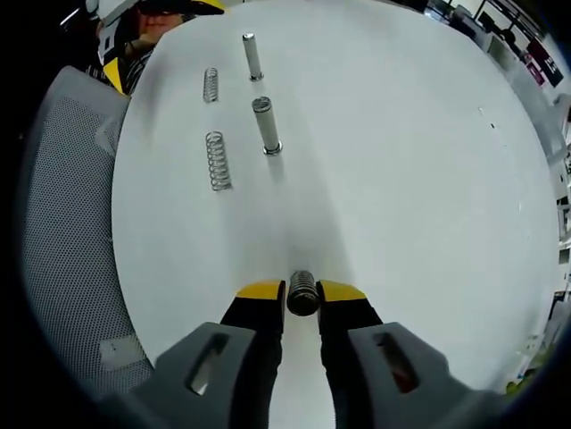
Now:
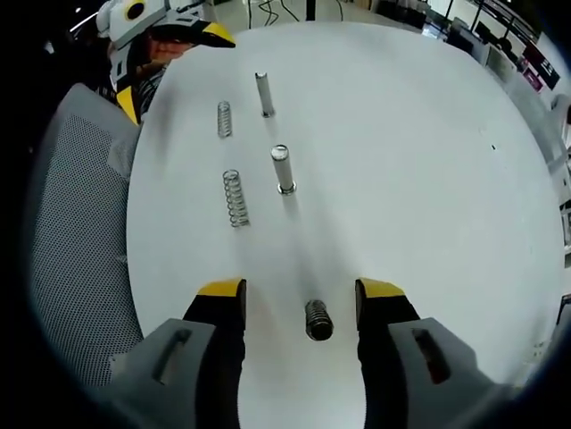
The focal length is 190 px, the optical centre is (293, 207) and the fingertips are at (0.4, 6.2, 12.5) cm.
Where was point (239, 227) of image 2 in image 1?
[220, 191]
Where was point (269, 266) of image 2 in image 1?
[252, 232]
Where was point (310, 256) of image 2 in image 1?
[295, 221]
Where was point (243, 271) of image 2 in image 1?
[224, 239]
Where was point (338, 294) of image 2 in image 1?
[326, 264]
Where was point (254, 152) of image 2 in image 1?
[240, 115]
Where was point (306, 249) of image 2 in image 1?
[291, 214]
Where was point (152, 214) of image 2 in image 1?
[135, 187]
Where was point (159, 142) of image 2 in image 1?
[146, 114]
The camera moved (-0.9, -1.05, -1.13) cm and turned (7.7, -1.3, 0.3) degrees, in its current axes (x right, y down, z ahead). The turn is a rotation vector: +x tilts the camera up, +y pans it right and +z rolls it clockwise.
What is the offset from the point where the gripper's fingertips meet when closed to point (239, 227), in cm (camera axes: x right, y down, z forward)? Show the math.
In image 1: (220, 191)
Lens distortion: too large to triangulate
Estimated depth ≈ 16.3 cm
Right of the camera ≈ -4.8 cm
Down from the camera ≈ 1.8 cm
Offset = (right, down, depth) - fingertips = (-4.8, 1.8, 16.3) - (0.4, 6.2, 12.5) = (-5.2, -4.4, 3.8) cm
Between the fingers? no
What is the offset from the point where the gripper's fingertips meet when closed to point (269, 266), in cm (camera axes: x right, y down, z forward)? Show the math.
In image 1: (252, 232)
Lens distortion: too large to triangulate
Estimated depth ≈ 15.1 cm
Right of the camera ≈ -1.9 cm
Down from the camera ≈ 4.9 cm
Offset = (right, down, depth) - fingertips = (-1.9, 4.9, 15.1) - (0.4, 6.2, 12.5) = (-2.3, -1.3, 2.6) cm
Between the fingers? no
